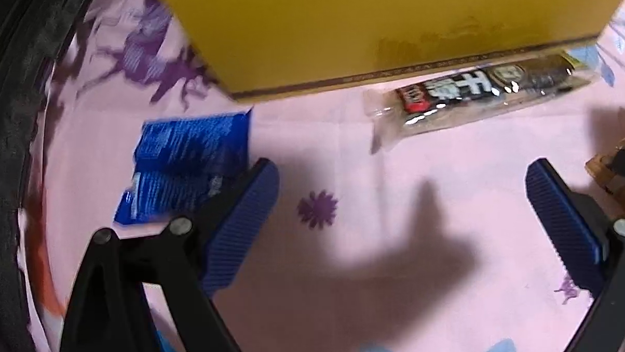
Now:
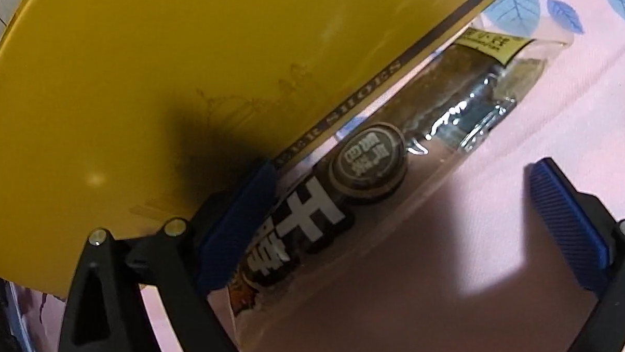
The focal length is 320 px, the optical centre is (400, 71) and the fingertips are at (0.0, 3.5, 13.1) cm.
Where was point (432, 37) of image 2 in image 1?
[541, 46]
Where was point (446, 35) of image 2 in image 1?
[546, 49]
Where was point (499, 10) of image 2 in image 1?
[577, 53]
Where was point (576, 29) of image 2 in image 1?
[610, 83]
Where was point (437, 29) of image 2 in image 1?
[545, 45]
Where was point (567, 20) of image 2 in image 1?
[608, 77]
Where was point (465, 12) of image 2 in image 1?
[561, 44]
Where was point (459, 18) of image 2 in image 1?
[557, 45]
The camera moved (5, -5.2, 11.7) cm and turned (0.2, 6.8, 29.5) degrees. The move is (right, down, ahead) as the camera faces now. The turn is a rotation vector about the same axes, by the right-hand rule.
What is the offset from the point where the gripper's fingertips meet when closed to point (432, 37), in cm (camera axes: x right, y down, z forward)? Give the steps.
Match in image 1: (541, 46)
Lens distortion: too large to triangulate
Depth by eye ≈ 13.8 cm
Right of the camera = (x − centre x) × depth ÷ focal length = (432 − 400) × 13.8 ÷ 320 = 1.4 cm
Down from the camera = (y − centre y) × depth ÷ focal length = (37 − 71) × 13.8 ÷ 320 = -1.5 cm
Offset = (right, down, depth) − fingertips = (1.4, -1.5, 13.8) − (0.0, 3.5, 13.1) = (1.4, -5.0, 0.7) cm
Between the fingers? no
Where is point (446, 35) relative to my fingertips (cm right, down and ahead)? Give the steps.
Match in image 1: (546, 49)
Lens distortion: too large to triangulate
Depth by eye ≈ 14.6 cm
Right of the camera = (x − centre x) × depth ÷ focal length = (446 − 400) × 14.6 ÷ 320 = 2.1 cm
Down from the camera = (y − centre y) × depth ÷ focal length = (35 − 71) × 14.6 ÷ 320 = -1.6 cm
Offset = (right, down, depth) − fingertips = (2.1, -1.6, 14.6) − (0.0, 3.5, 13.1) = (2.1, -5.1, 1.5) cm
Between the fingers? no
